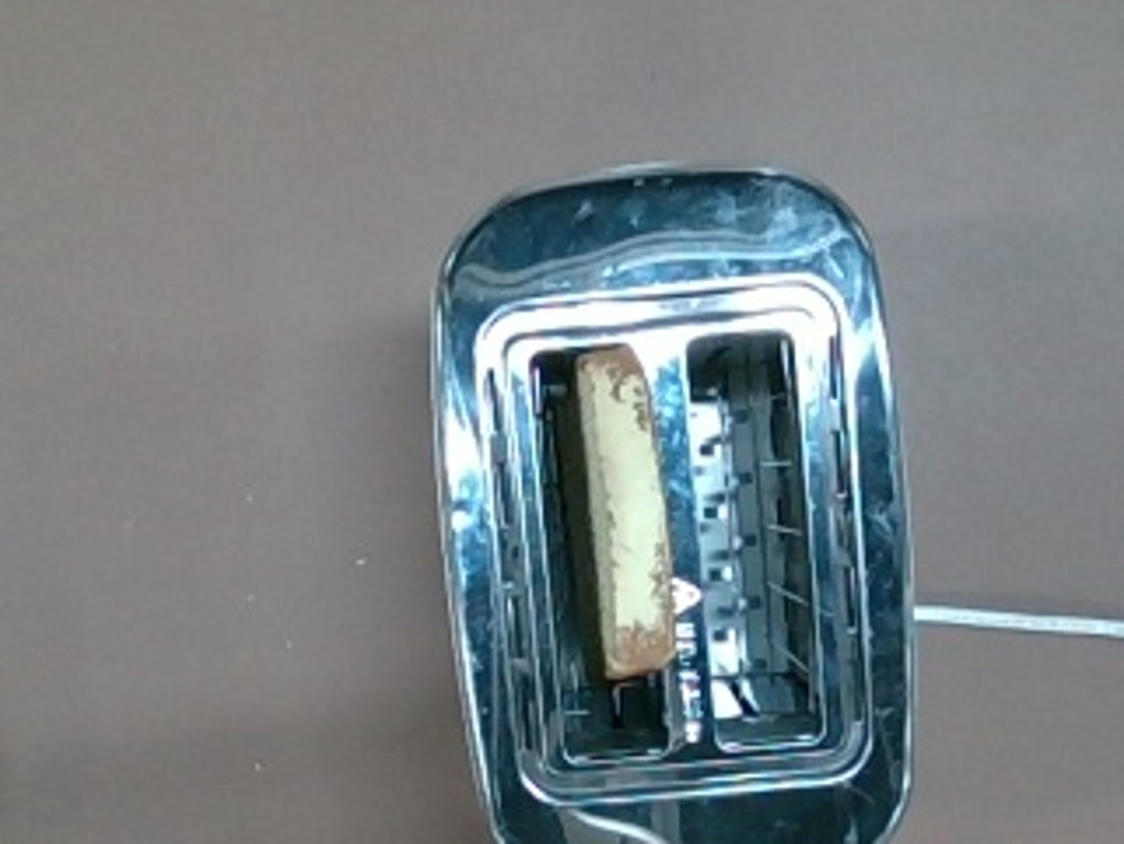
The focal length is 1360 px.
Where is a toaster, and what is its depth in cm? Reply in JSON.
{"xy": [681, 534], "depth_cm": 45.8}
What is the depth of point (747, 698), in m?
0.517
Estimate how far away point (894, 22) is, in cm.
60.5
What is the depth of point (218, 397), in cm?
63.2
